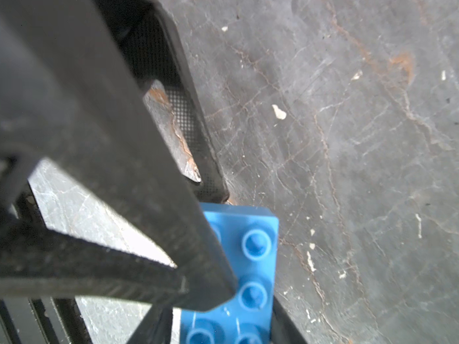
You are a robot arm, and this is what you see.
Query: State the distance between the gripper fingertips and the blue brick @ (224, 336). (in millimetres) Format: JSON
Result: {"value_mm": 19}
